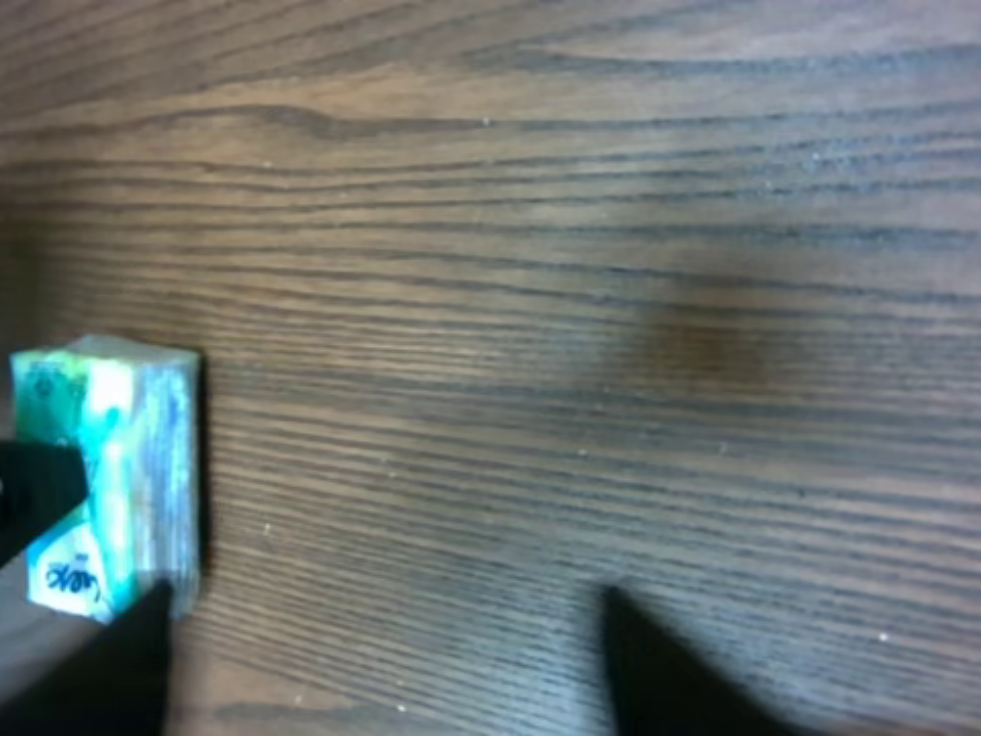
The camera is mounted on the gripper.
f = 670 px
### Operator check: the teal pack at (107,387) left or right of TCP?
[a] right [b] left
b

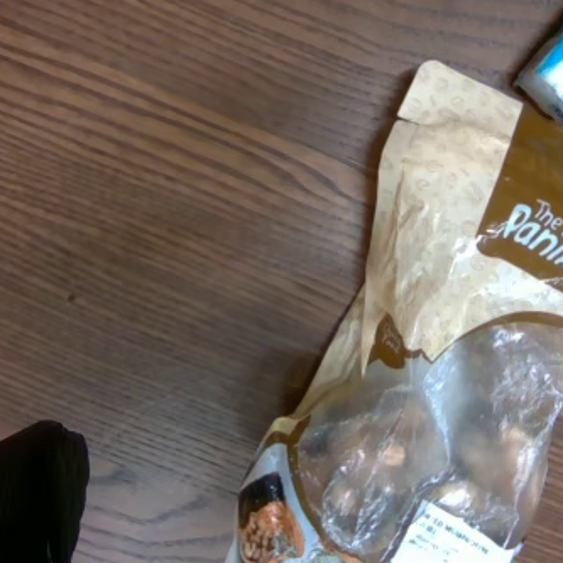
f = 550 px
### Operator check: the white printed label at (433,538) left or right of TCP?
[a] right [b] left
a

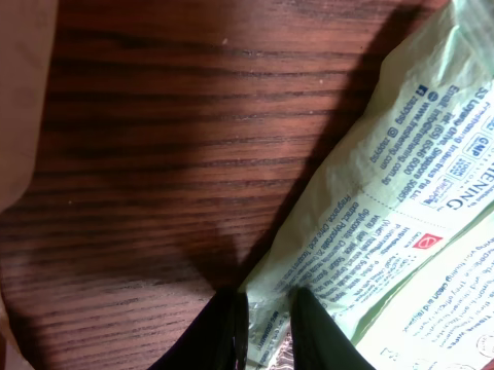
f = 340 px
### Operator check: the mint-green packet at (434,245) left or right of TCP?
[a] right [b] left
a

